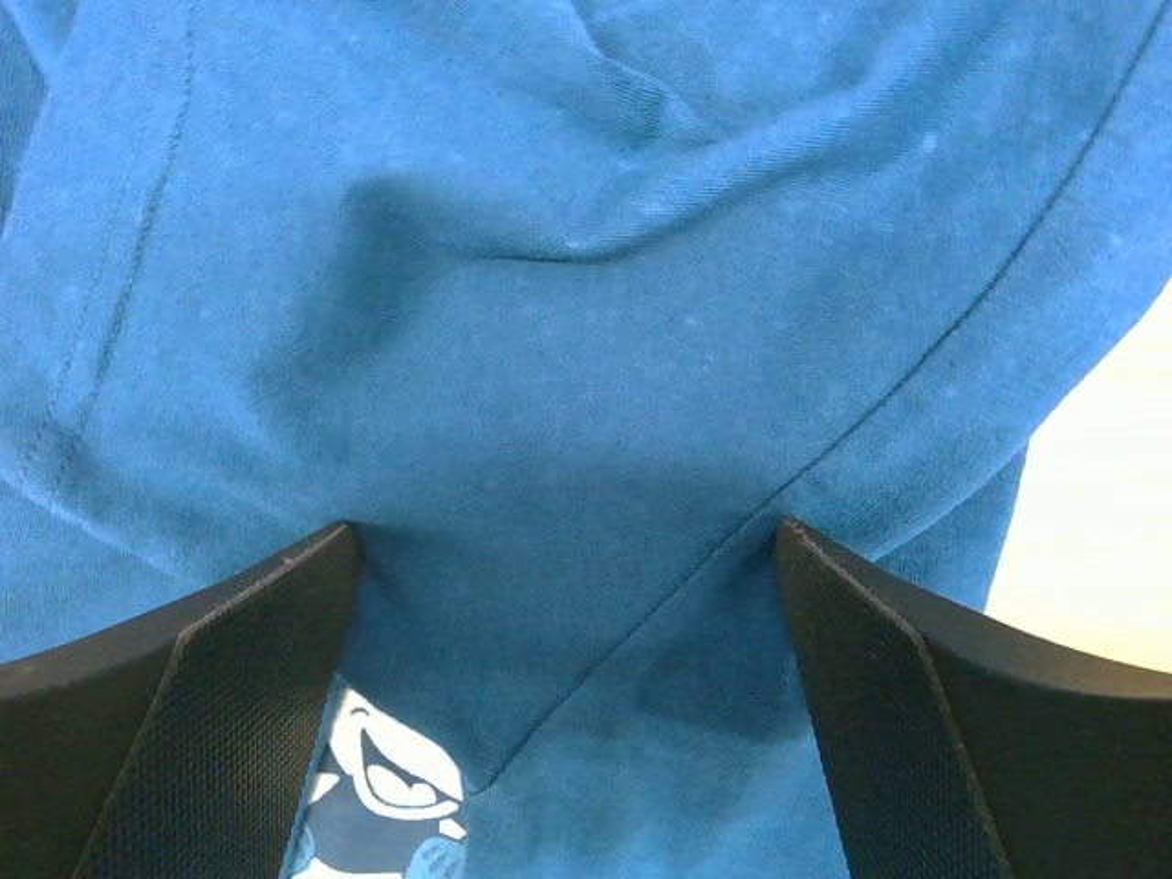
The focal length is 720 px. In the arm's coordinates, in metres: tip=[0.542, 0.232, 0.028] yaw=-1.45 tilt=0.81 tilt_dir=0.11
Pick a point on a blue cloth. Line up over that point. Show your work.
Blue cloth: pixel (559, 293)
Spot straight below the gripper: (561, 538)
Error right in the picture ≈ 0.000 m
Error up in the picture ≈ 0.050 m
Picture right, in the arm's axes = (cos(yaw), sin(yaw)) = (cos(-1.45), sin(-1.45)) = (0.121, -0.993)
Picture up, in the arm's axes = (-sin(yaw), cos(yaw)) = (0.993, 0.121)
Move = error right × picture right + error up × picture up = 0.000 × (0.121, -0.993) + 0.050 × (0.993, 0.121) = (0.050, 0.006) m
Target = tip + move = (0.542, 0.232) + (0.050, 0.006) = (0.592, 0.238) m
Length of the move = √(0.050² + 0.006²) = 0.050 m
Lined up to begin with (within 0.02 m)? 0.050 ≥ 0.02, so no
